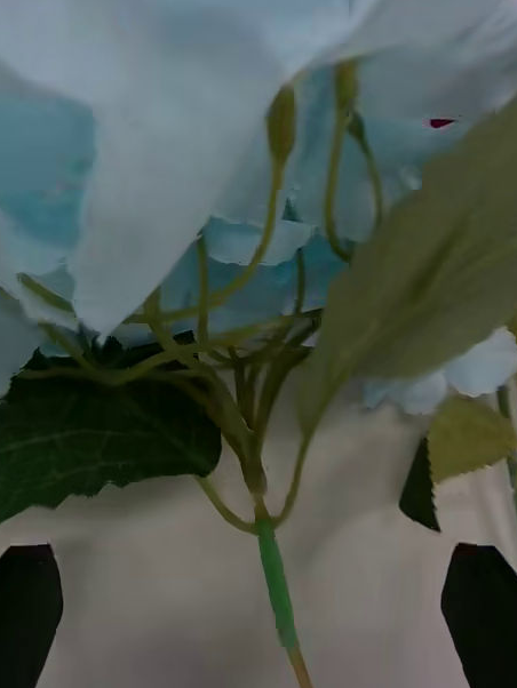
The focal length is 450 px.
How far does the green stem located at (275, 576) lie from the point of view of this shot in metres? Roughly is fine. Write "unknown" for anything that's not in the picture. 0.14 meters.
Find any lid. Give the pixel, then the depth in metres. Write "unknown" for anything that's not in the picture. unknown
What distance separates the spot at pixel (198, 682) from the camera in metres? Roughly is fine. 0.13 meters.
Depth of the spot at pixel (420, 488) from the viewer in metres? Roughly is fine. 0.16 meters.
